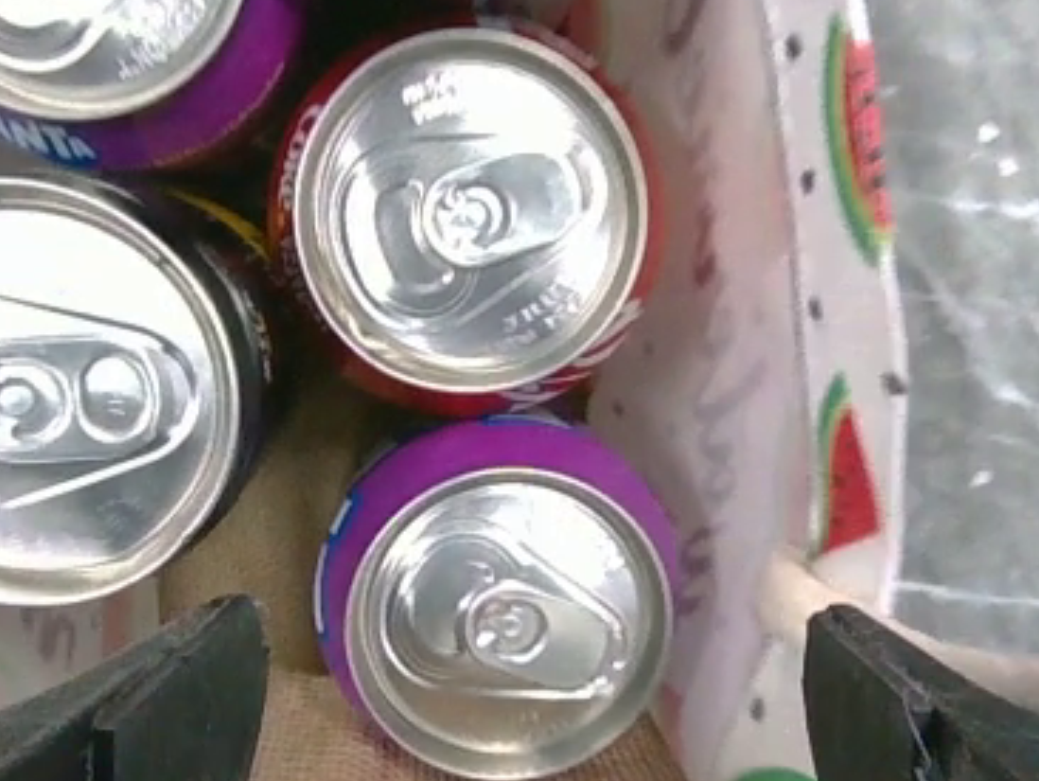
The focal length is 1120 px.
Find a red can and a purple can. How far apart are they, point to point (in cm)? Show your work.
Red can: at (464, 203), depth ≈ 16.9 cm
Purple can: at (495, 566), depth ≈ 18.0 cm
Difference across the image ≈ 5.6 cm
Depth difference = 18.0 − 16.9 = 1.1 cm
Total distance = √(difference across the image² + depth difference²) = √(5.6² + 1.1²) = 5.7 cm
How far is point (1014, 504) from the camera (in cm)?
31.5
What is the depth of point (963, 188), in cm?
29.6
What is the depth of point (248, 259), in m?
0.17
